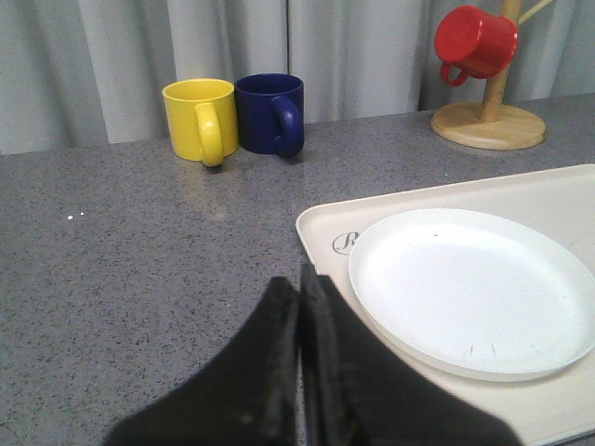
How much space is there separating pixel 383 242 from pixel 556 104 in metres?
0.486

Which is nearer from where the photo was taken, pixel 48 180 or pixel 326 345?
pixel 326 345

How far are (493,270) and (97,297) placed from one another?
327mm

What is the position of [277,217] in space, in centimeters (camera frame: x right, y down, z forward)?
(-2.1, 1.6, 46.3)

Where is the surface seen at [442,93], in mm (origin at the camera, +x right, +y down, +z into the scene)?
(226, -171, 716)

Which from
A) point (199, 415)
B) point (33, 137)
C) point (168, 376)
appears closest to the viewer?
point (199, 415)

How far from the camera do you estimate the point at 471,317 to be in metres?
0.342

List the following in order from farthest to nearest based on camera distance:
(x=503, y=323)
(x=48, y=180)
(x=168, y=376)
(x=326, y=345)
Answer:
1. (x=48, y=180)
2. (x=503, y=323)
3. (x=168, y=376)
4. (x=326, y=345)

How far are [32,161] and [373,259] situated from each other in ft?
1.488

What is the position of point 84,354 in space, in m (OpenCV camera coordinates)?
(-0.150, 0.106, 0.322)

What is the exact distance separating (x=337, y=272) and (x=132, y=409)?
0.185 meters

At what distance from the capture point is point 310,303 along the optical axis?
0.338 ft

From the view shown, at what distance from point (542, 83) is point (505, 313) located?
0.530m

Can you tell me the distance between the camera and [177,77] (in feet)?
2.004

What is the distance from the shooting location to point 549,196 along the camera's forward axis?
1.584ft

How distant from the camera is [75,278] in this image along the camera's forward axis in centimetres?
39.0

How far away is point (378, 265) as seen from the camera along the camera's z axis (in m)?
0.391

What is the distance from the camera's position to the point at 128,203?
0.492 metres

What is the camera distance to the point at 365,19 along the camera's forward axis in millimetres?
617

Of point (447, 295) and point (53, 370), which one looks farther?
point (447, 295)

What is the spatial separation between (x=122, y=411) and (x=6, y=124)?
0.459 metres

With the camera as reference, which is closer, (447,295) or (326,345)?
(326,345)

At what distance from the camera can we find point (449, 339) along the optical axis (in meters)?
0.325
